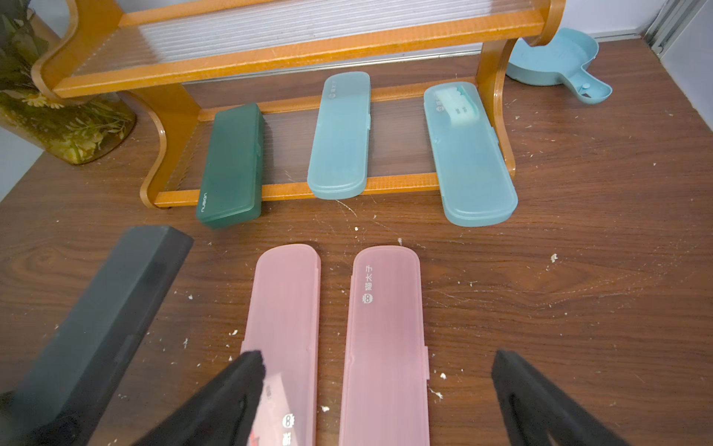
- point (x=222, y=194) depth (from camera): 32 cm
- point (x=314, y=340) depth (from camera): 25 cm
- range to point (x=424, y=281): 28 cm
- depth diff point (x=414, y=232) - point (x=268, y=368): 7 cm
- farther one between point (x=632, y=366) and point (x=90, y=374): point (x=632, y=366)
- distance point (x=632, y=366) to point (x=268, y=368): 33 cm
